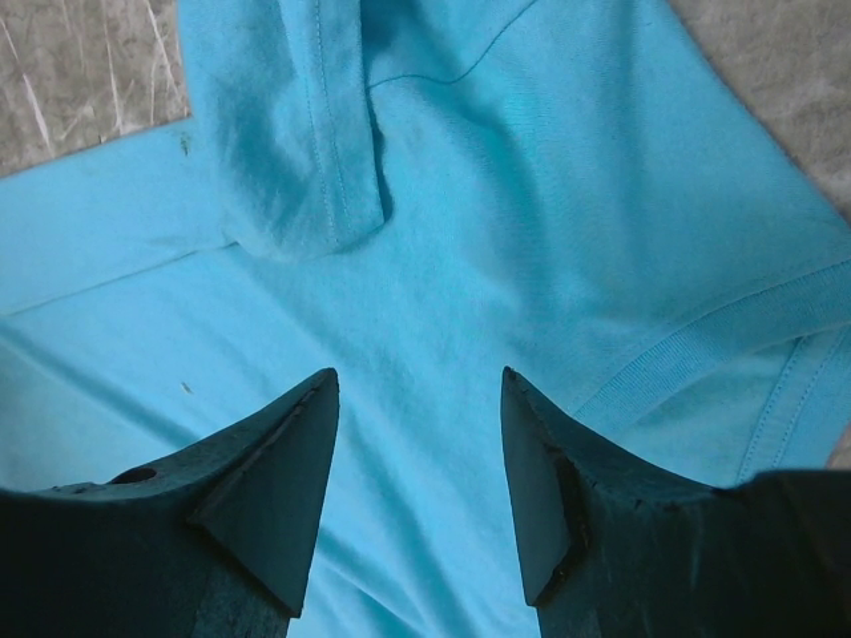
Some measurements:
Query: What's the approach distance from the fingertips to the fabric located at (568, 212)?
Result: 0.055 m
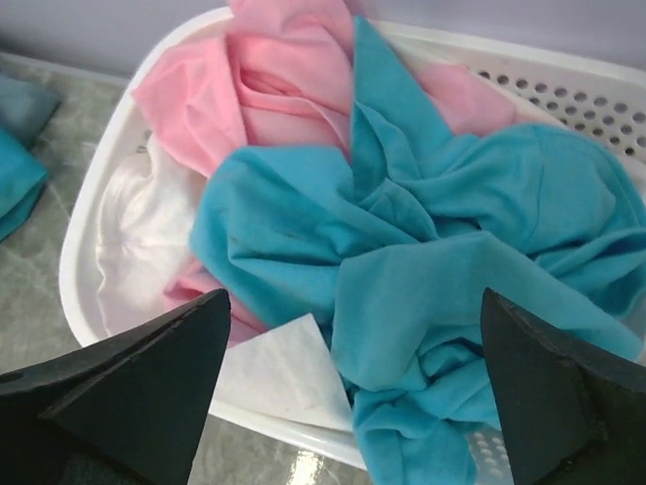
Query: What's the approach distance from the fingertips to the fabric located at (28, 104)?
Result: 0.242 m
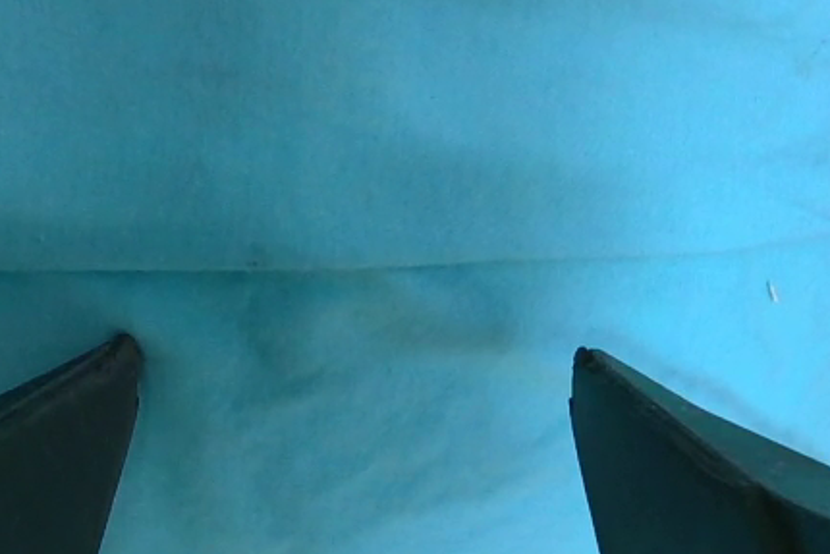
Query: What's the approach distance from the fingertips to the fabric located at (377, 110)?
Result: 0.045 m
